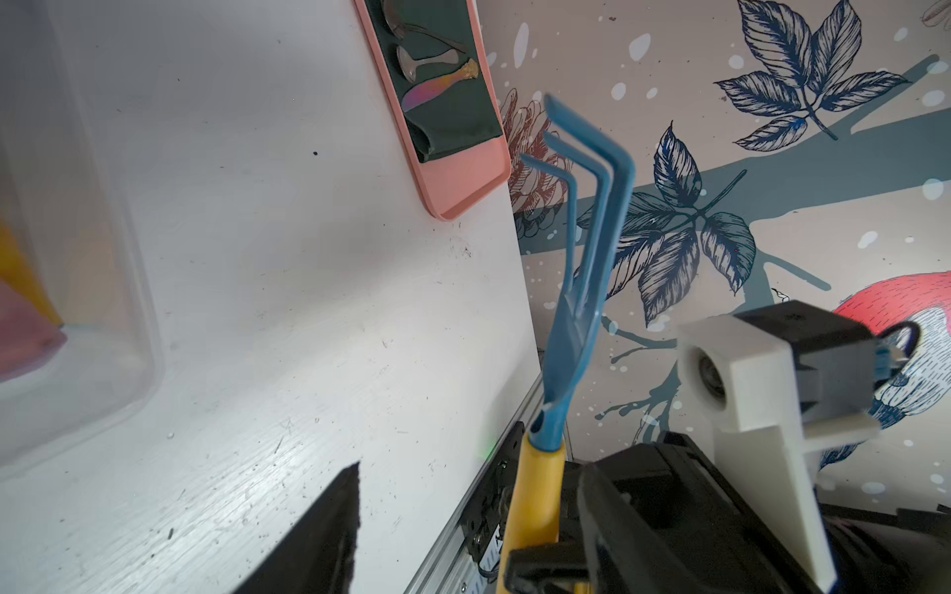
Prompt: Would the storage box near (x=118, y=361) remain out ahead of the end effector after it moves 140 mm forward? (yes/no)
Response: No

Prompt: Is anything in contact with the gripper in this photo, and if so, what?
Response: The black gripper on the right is next to the yellow handle of a blue three-pronged hand rake and seems to be holding it.

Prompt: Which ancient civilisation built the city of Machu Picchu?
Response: The Inca

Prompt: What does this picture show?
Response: It shows a robot gripper with a small blue and yellow garden rake over a pale table, with a clear container, a pink tray and a leaf-patterned wall nearby.

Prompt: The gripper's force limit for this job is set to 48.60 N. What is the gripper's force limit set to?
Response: The gripper's force limit is set to 48.60 N.

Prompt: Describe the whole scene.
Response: A robot workspace with a pale, speckled tabletop is seen at a tilt, with a clear plastic container on the left and a pink tray with a dark green lining at the top. On the right, a black robot gripper with a white camera-like part attached is beside a small blue rake with a yellow handle. Behind it is a wall decorated with dark leaves, branches and part of a red and white bird.

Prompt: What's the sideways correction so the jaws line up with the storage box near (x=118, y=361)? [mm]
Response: Left by 190 mm

